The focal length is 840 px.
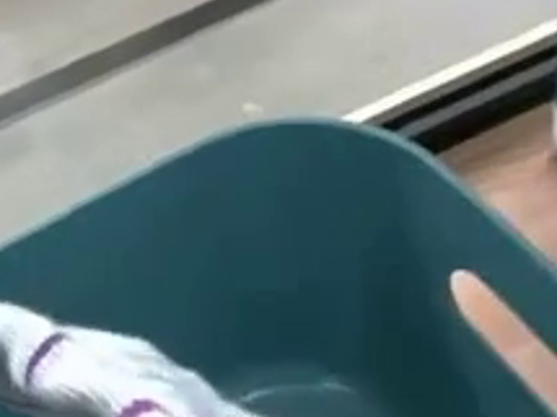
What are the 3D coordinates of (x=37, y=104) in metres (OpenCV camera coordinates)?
(-0.532, -0.230, 1.824)

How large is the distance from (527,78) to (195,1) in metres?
1.646

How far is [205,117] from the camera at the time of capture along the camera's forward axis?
1.763m

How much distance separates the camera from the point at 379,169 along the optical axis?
263 millimetres

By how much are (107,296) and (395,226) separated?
0.299 feet

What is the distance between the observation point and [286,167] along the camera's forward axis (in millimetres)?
264

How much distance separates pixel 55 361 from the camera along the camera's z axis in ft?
0.335

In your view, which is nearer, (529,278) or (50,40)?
(529,278)

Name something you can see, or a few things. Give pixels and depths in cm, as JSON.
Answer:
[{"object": "teal bin", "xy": [397, 275], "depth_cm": 27.7}]

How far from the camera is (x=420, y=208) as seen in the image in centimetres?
26.0

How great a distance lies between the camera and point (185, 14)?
1.959 metres

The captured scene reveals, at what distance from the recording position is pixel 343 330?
0.980 feet

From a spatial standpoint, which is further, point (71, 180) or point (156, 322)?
point (71, 180)

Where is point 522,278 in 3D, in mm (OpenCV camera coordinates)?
(62, 19, 233)

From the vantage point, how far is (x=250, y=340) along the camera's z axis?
0.970ft

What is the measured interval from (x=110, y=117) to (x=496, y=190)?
1487 mm

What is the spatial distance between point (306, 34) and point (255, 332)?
5.388 feet

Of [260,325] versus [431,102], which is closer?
[260,325]
